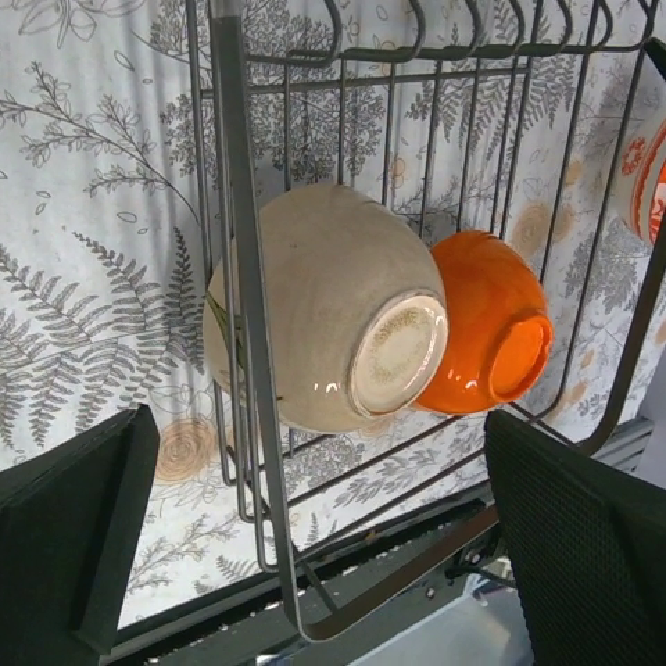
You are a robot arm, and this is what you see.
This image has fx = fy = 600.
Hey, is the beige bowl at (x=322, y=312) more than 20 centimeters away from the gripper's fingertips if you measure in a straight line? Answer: Nope.
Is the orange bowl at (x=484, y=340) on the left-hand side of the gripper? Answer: Nope.
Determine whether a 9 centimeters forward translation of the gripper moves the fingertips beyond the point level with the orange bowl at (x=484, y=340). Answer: Nope.
